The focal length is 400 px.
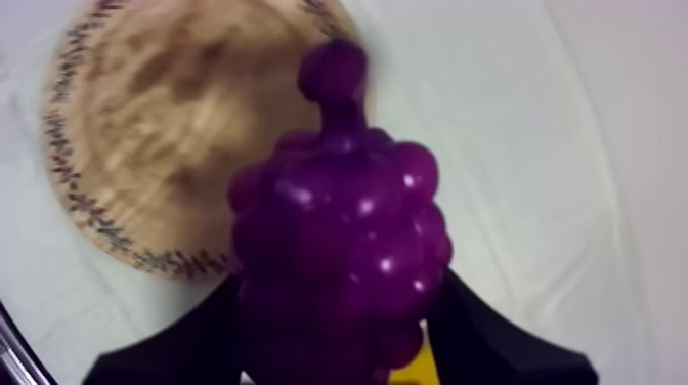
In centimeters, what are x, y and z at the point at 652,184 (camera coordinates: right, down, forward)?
(38.8, -1.2, 41.4)

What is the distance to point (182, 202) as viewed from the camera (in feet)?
1.021

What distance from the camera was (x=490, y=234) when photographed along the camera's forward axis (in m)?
0.385

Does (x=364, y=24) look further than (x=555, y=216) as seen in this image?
No

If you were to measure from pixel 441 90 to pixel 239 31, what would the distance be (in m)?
0.192

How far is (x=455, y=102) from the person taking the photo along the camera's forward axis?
36.4 cm

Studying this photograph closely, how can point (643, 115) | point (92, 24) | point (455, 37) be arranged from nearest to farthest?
point (92, 24) → point (455, 37) → point (643, 115)

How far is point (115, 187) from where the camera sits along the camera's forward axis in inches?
11.61

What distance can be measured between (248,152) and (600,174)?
1.305ft

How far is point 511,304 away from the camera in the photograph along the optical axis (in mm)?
399

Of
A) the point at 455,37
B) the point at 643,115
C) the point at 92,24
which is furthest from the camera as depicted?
the point at 643,115

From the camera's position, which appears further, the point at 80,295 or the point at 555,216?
the point at 555,216

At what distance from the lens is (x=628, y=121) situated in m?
0.400

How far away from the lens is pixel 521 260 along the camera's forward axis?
39.7 cm

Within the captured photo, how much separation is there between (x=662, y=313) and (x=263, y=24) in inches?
25.94

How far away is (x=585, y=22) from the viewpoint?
37.7cm

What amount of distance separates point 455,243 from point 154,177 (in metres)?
0.282

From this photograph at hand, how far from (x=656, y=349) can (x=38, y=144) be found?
0.862 meters

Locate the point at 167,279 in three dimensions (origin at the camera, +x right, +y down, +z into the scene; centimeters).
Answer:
(-16.4, 7.4, 31.3)

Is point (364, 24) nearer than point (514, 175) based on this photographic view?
Yes

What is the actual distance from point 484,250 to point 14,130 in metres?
0.476

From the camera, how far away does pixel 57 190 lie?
0.915ft

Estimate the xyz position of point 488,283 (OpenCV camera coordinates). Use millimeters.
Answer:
(138, 92, 389)
